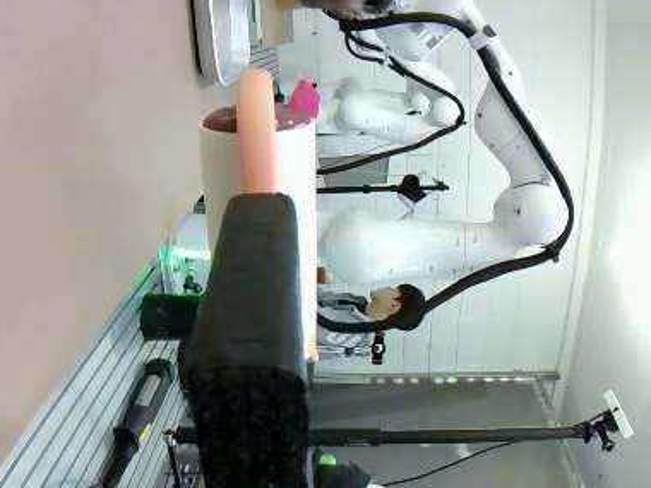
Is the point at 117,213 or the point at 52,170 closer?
the point at 52,170

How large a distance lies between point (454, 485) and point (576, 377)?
1364 mm

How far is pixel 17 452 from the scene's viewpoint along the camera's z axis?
541mm

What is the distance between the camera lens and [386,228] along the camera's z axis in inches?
43.79

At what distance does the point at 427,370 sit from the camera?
475.5cm

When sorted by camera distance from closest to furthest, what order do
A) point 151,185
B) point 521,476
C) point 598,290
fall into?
point 151,185
point 521,476
point 598,290

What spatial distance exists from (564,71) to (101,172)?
417.9 centimetres

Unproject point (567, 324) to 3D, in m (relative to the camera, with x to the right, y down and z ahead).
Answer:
(1.878, 0.570, 4.507)

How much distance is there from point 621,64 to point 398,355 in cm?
271.6

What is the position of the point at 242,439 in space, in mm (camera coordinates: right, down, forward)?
(-14, 33, 101)

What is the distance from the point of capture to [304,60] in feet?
13.337

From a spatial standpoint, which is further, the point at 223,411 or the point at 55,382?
the point at 55,382

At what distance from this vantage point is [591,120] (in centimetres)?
411.1

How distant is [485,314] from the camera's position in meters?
4.606

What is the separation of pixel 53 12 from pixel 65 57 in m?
0.037

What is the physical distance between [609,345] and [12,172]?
4066 millimetres

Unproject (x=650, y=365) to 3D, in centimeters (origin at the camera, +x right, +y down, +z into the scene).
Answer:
(186.4, 62.6, 315.8)

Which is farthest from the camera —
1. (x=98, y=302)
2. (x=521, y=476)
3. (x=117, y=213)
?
(x=521, y=476)

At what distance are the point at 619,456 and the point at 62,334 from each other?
3.741 metres

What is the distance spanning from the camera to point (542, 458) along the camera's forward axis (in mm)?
3836

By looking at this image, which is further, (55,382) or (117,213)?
(117,213)

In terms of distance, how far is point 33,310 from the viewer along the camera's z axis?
36.4cm

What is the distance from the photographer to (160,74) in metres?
0.641
